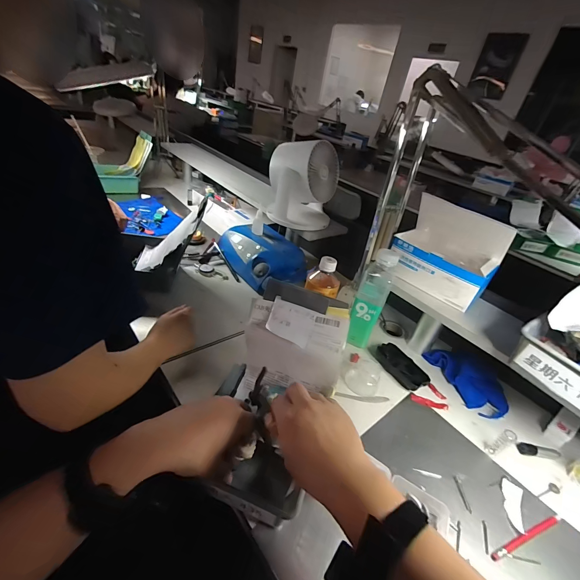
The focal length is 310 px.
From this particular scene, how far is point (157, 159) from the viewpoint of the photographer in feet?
5.03

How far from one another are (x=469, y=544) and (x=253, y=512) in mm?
279

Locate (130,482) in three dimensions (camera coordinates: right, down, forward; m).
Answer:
(-0.150, 0.181, 0.288)

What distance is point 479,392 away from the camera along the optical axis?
0.59m

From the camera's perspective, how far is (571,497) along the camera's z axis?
47.2cm

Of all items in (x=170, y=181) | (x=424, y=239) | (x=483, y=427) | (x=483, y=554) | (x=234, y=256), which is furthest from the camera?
(x=170, y=181)

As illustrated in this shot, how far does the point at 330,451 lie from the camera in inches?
11.09

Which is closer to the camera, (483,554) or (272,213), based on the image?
(483,554)

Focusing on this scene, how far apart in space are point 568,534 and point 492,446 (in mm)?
125

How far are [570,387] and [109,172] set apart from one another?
4.562ft

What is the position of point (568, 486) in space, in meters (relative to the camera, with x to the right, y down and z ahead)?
(0.439, 0.310, 0.481)

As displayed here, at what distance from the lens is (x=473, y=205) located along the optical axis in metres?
1.97

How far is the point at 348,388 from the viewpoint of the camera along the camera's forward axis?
22.78 inches

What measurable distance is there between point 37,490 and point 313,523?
29.8cm

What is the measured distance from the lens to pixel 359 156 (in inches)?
96.24

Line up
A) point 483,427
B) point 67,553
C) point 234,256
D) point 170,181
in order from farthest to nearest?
point 170,181, point 234,256, point 483,427, point 67,553

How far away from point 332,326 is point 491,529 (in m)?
0.34

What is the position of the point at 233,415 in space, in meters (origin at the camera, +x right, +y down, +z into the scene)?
(-0.063, 0.142, 0.345)

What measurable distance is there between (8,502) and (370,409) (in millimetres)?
468

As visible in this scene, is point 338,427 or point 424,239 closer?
point 338,427

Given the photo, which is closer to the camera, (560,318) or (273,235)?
(560,318)

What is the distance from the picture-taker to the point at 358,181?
2565mm

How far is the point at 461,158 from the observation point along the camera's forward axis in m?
1.93
